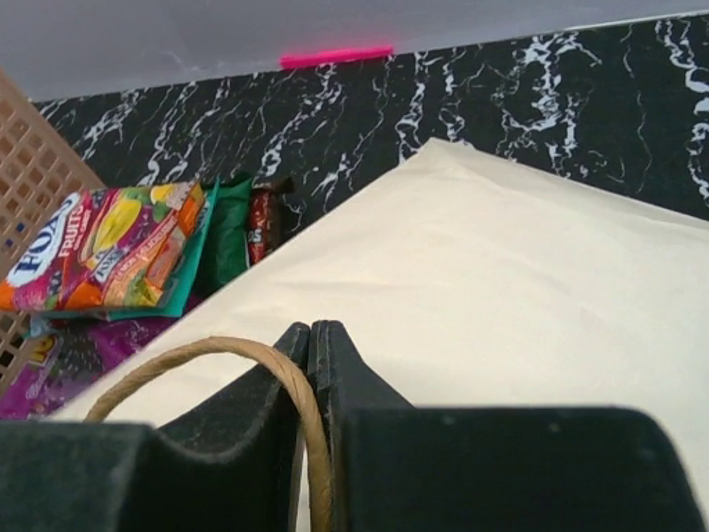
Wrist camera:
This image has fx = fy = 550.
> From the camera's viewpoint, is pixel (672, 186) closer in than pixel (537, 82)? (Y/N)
Y
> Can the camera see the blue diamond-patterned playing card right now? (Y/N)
N
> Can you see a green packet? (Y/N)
Y
